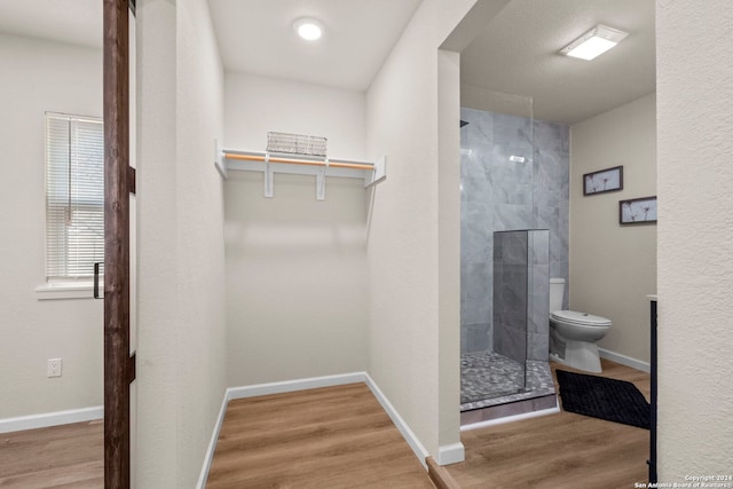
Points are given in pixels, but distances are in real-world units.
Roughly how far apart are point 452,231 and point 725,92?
101 centimetres

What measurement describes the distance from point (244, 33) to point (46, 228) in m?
1.64

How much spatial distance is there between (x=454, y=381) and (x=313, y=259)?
1477 millimetres

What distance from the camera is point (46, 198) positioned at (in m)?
1.02

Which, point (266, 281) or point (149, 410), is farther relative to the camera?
point (266, 281)

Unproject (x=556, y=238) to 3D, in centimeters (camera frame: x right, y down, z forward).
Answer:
(221, -7, 337)

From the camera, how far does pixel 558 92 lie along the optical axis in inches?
107

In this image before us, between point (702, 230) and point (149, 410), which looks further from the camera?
point (149, 410)

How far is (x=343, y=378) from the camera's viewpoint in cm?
254

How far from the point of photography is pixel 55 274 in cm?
106

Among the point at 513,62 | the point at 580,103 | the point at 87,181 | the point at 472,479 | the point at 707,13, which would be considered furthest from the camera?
the point at 580,103

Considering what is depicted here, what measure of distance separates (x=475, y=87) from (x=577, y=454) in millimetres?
2807

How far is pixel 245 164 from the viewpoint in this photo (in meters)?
2.22

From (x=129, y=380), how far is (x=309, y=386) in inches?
64.5

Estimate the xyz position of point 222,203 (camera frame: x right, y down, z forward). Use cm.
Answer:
(-107, -31, 214)

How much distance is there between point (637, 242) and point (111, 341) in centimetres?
397

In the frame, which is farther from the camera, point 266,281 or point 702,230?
point 266,281

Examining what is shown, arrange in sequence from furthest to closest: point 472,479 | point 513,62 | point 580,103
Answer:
point 580,103
point 513,62
point 472,479

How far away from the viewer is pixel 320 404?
2209 millimetres

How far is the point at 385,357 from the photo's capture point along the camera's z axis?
2.20 meters

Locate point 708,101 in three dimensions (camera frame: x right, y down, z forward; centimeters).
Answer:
(66, -28, 56)

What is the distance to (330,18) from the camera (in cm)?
179

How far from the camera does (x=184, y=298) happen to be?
46.6 inches
